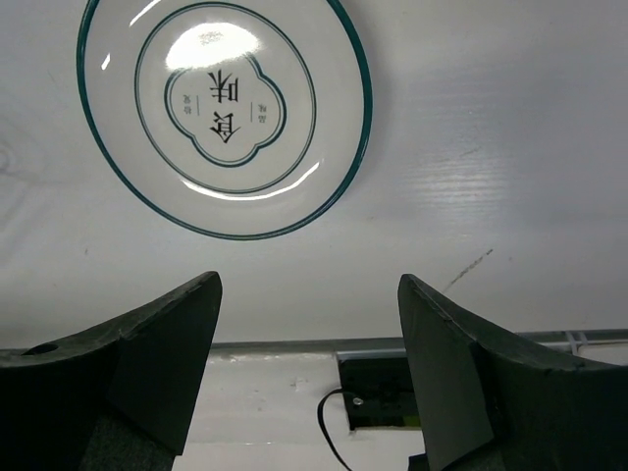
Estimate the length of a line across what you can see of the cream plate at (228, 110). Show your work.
Physical span ~ 18.8 cm
Edges: (87, 119), (370, 119)
Span in the image = 370 - 87 = 283 px
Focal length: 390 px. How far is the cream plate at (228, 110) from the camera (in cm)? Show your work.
Distance = focal length * physical span / span in the image = 390 * 18.8 / 283 = 25.9 cm
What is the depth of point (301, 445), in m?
0.424
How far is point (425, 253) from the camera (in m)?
0.291
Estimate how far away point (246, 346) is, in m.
0.364
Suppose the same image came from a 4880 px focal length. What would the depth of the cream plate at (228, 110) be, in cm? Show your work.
Distance = focal length * physical span / span in the image = 4880 * 18.8 / 283 = 324.2 cm
